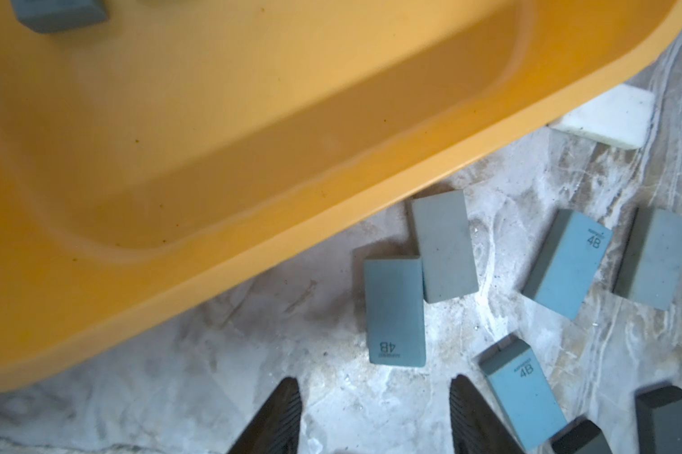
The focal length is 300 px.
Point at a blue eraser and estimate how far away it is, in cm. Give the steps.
Pixel: (512, 369)
Edges: (501, 349), (548, 438)
Apparent size = sqrt((548 - 501)^2 + (438 - 349)^2) = 101 px
Actual size ≈ 4.6 cm
Depth = focal length * actual size / apparent size = 300 * 4.6 / 101 = 13.7 cm
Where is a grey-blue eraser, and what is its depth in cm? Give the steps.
Pixel: (440, 213)
Edges: (436, 195), (453, 297)
Apparent size = sqrt((453 - 436)^2 + (297 - 195)^2) = 103 px
Actual size ≈ 4.3 cm
Depth = focal length * actual size / apparent size = 300 * 4.3 / 103 = 12.5 cm
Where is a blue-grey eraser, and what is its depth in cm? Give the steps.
Pixel: (577, 239)
Edges: (548, 307), (588, 217)
Apparent size = sqrt((588 - 548)^2 + (307 - 217)^2) = 98 px
Actual size ≈ 4.3 cm
Depth = focal length * actual size / apparent size = 300 * 4.3 / 98 = 13.2 cm
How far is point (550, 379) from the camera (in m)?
0.154
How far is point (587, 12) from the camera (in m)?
0.107
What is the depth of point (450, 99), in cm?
13.2
